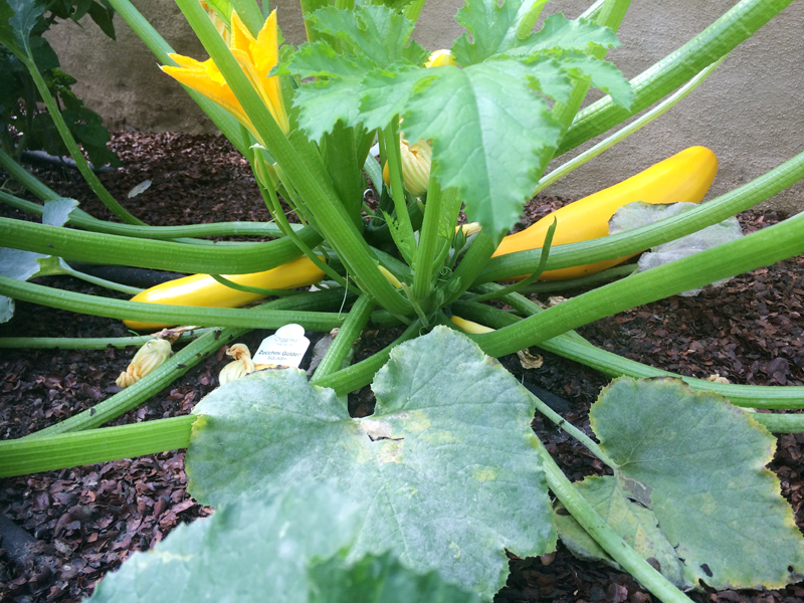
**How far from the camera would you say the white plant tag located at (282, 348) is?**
0.789 m

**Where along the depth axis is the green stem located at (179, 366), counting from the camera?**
0.808 m

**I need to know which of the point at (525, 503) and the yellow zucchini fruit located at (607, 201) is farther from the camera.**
the yellow zucchini fruit located at (607, 201)

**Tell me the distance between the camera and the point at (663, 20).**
1.088 m

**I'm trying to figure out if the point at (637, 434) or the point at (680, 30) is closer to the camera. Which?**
the point at (637, 434)

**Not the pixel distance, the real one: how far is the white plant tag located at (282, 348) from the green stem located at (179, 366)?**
0.114 m

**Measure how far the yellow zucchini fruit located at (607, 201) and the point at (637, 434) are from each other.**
0.409 m

